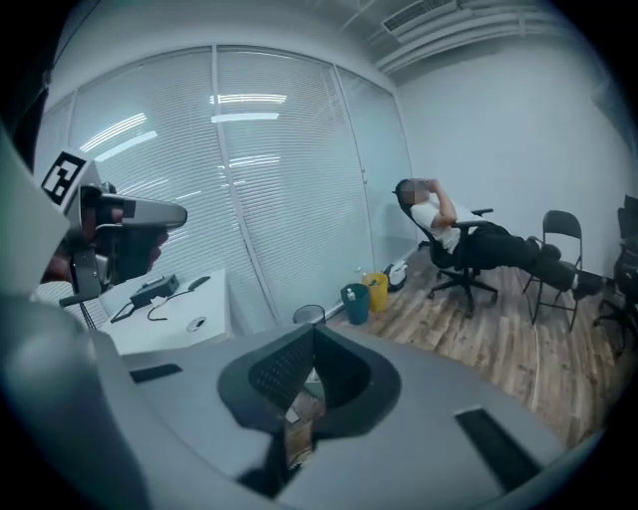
farther from camera: pixel column 383, row 248 or pixel column 253, row 213?
Options: pixel column 253, row 213 | pixel column 383, row 248
pixel column 383, row 248
Kindly provide the distance between pixel column 347, row 160 and pixel column 427, row 340.
Options: 465.6 cm | 145.6 cm | 260.3 cm
145.6 cm
Depth ordering question: pixel column 409, row 142 in front of pixel column 273, row 126 relative to the camera?
Options: Yes | No
No
Estimate the real-world distance between pixel column 273, row 126 and pixel column 383, row 248.
Options: 144.6 cm | 60.3 cm | 93.4 cm | 39.0 cm
144.6 cm
Depth of pixel column 347, row 160 from the viewer?
Options: 75.9 cm | 110.8 cm | 161.6 cm
110.8 cm
Along the viewing direction, how far away is pixel column 427, row 340?
Options: 37.0 cm | 78.6 cm | 53.9 cm
78.6 cm
